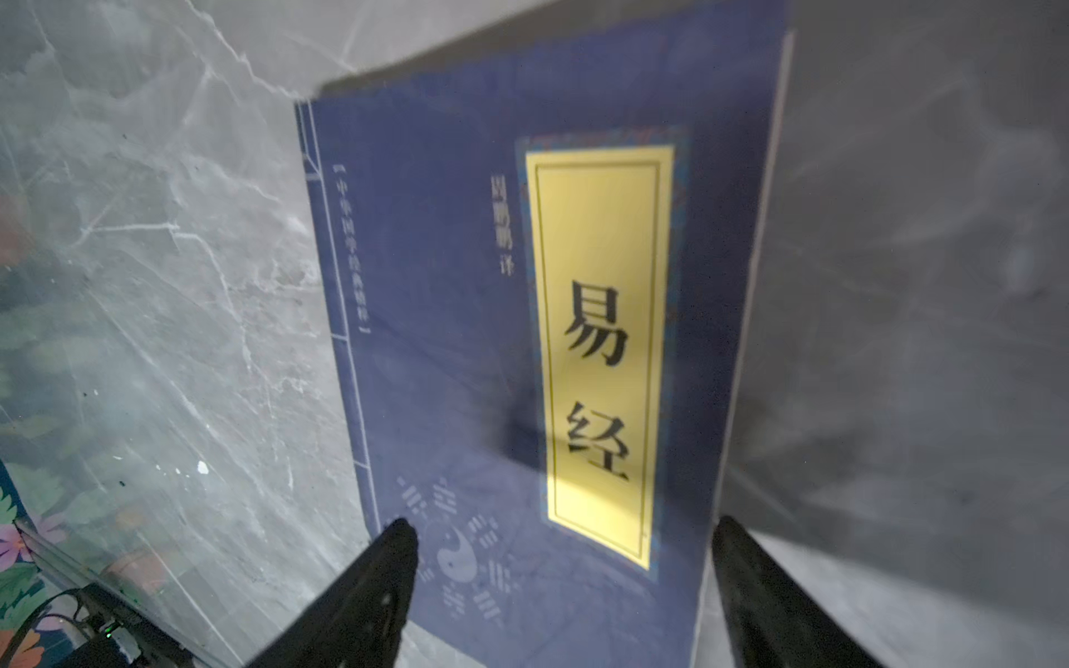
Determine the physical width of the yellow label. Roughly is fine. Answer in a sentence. The true width of the yellow label is 0.03 meters.
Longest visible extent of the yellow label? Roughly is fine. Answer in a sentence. The longest visible dimension of the yellow label is 0.09 meters.
